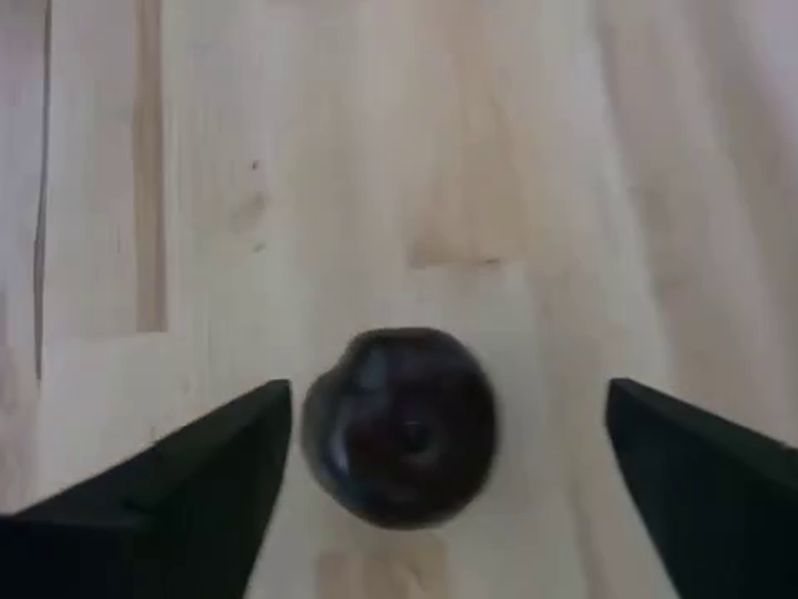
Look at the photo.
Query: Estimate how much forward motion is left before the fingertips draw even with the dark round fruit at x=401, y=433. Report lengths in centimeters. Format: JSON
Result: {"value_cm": 2.1}
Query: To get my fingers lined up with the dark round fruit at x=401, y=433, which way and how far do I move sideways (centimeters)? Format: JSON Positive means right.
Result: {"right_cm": -1.1}
